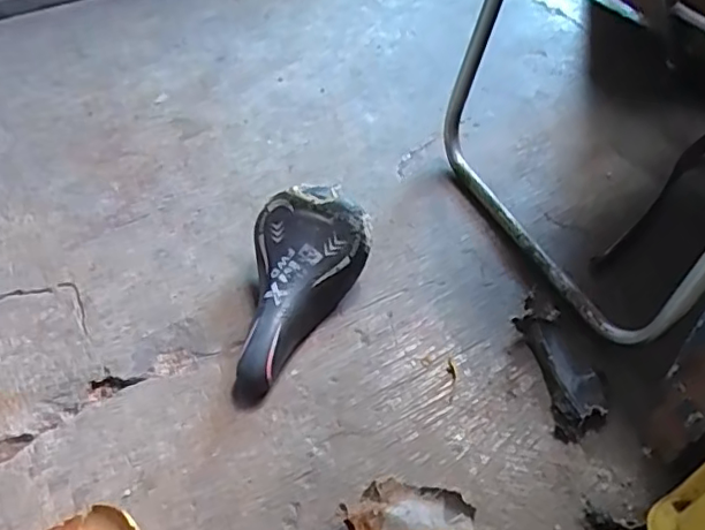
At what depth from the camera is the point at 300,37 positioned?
1.192 meters

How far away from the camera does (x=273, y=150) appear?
0.953 meters

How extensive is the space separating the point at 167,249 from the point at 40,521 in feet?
1.125

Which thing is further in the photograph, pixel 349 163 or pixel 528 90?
pixel 528 90

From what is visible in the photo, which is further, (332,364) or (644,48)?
(644,48)

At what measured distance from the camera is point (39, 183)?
91.1 cm

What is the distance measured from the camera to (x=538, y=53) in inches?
45.58

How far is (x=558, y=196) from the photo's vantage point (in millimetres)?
879

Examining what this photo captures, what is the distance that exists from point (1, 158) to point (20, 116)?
0.368 ft

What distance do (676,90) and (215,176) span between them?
0.711 metres

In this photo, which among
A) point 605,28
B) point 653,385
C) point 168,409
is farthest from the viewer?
point 605,28

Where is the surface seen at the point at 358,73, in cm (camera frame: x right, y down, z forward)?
(1.1, -32.8, 111.9)

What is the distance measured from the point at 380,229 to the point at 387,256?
0.143 ft

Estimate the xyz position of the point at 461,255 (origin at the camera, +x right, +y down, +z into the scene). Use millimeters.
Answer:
(134, -12, 805)

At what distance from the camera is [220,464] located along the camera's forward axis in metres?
0.623

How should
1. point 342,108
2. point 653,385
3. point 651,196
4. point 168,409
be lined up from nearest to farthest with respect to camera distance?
point 653,385 < point 168,409 < point 651,196 < point 342,108

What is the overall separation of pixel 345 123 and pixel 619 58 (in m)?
0.496

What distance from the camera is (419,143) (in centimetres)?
97.2

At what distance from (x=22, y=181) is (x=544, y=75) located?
0.835 m

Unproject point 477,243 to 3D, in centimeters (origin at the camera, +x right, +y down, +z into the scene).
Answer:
(15.5, -2.6, 81.3)

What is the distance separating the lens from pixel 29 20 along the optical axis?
1.261 metres

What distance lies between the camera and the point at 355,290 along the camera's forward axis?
2.499ft

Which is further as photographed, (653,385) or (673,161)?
(673,161)
